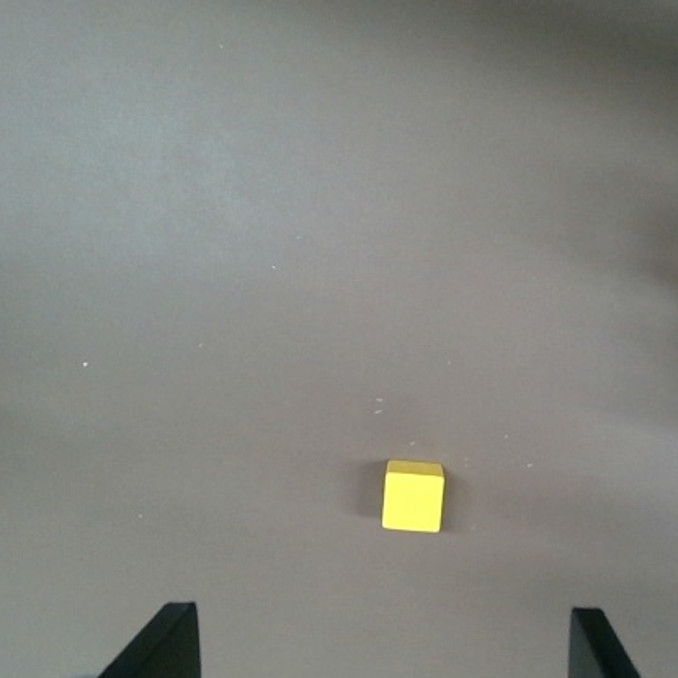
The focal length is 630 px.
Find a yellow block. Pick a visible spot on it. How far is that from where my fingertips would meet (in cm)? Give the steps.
Where the fingertips would meet: pixel (390, 623), depth: about 16.4 cm
Yellow block: pixel (412, 481), depth: about 54.0 cm
Forward = object depth - fingertip depth = 54.0 - 16.4 = 37.6 cm
Right of the fingertips: about -0.6 cm
Down from the fingertips: about 1.5 cm
Distance = sqrt(forward^2 + right^2 + down^2) = sqrt(37.6^2 + (-0.6)^2 + 1.5^2) = 37.6 cm
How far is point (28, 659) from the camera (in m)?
0.601
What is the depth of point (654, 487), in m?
0.594
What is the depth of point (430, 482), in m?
0.540
